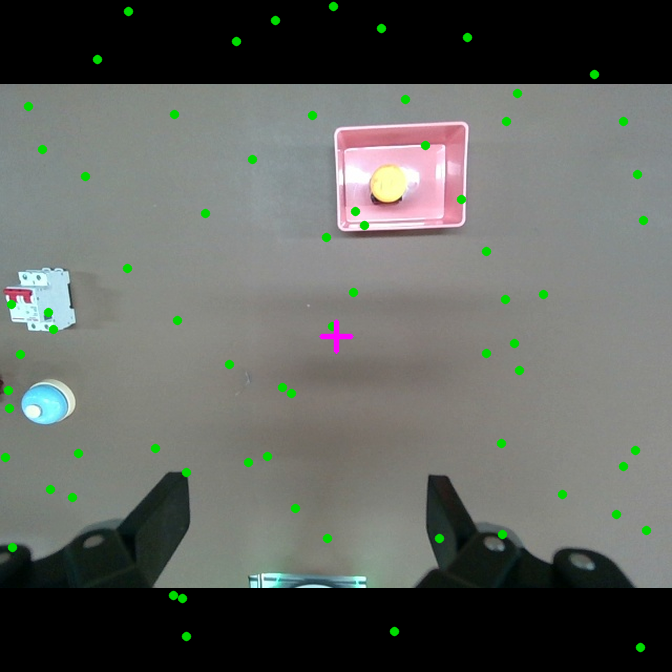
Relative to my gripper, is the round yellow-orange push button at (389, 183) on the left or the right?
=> Right.
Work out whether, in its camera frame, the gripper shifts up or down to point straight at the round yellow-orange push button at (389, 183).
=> Up.
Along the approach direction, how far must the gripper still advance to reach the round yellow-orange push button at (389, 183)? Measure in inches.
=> 11.6 inches.
